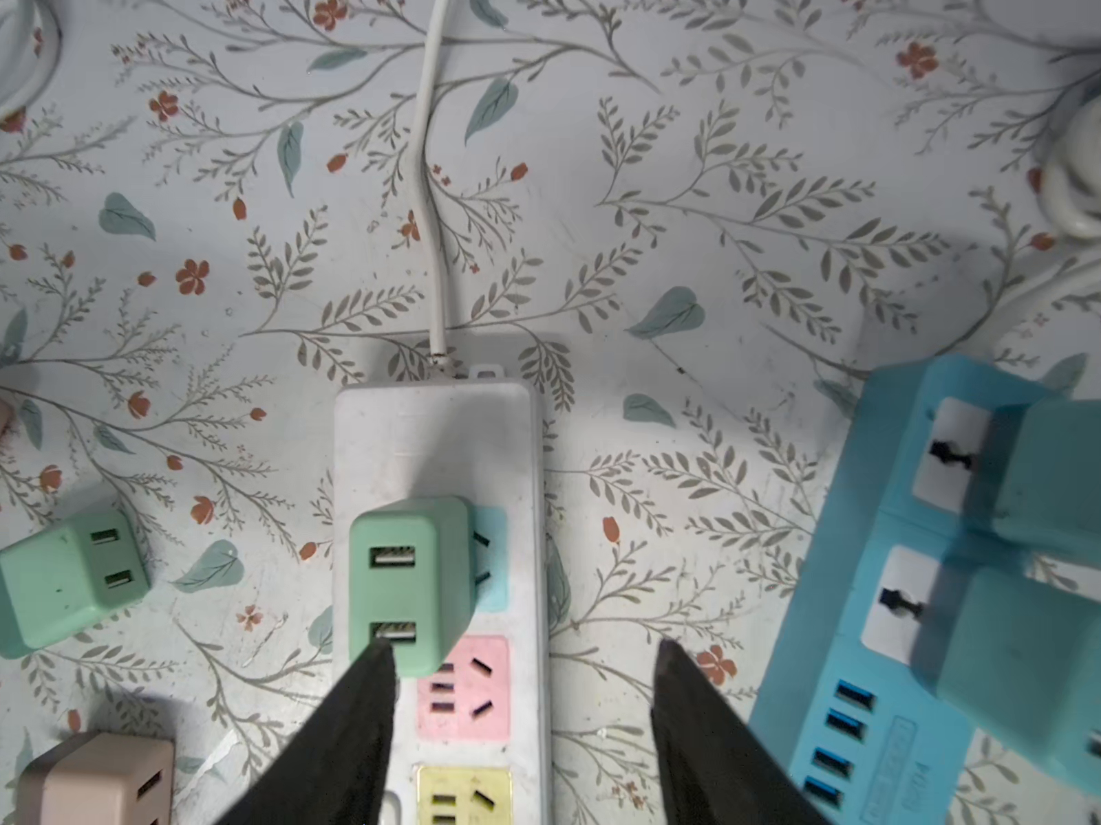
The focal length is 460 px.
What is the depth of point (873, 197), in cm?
19.1
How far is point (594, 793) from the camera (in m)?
0.186
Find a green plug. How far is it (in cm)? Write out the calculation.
Position in the image: (69, 574)
Edges: (38, 533), (83, 628)
Size in the image = sqrt((83 - 38)^2 + (628 - 533)^2) = 105 px
True size: about 4.0 cm
Distance = focal length * true size / size in the image = 460 * 4.0 / 105 = 17.5 cm
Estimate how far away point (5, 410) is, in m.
0.216
